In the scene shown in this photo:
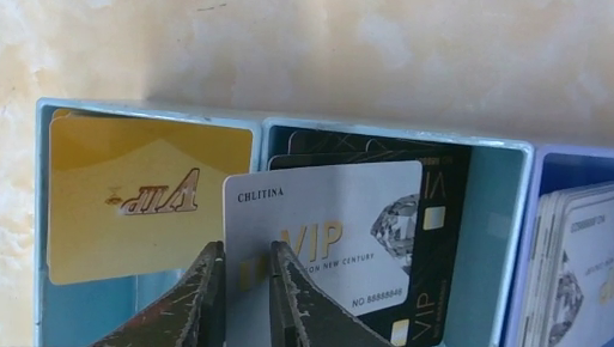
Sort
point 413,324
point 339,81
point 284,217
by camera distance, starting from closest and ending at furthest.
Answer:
point 284,217
point 413,324
point 339,81

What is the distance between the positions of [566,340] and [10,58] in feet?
0.82

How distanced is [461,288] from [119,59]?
0.17 metres

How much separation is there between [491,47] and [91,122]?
0.502ft

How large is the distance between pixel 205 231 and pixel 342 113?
78 mm

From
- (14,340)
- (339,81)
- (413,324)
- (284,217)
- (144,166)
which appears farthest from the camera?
(14,340)

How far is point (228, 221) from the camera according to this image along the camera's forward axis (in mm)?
130

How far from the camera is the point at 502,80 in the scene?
212mm

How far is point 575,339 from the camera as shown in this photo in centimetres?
16.6

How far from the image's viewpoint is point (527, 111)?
0.21 metres

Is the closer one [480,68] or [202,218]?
[202,218]

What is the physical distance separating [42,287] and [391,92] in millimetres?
151

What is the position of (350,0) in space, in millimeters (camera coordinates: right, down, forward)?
(17, -70, 213)

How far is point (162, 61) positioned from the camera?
0.22 metres

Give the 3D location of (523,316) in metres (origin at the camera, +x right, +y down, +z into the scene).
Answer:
(0.062, 0.041, 0.154)

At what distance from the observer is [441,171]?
0.615 feet

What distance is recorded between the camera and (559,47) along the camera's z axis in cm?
20.8

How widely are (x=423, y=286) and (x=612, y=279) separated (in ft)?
0.20

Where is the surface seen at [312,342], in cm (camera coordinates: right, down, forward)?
(0.1, 2.6, 7.8)

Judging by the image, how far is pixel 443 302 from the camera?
203mm

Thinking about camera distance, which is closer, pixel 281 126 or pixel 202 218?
pixel 281 126

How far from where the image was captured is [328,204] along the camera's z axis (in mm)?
154
